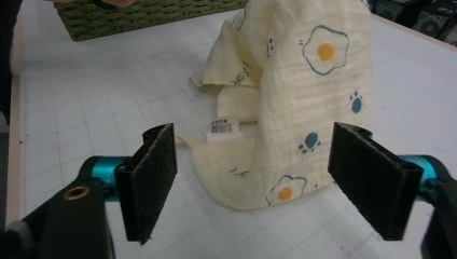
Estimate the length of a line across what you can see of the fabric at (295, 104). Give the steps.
True span ≈ 12.3 cm
Endpoints: (218, 104), (370, 104)
Span in the image = 370 - 218 = 152 px
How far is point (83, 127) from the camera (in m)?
0.207
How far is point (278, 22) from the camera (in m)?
0.142
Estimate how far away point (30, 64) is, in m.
0.274
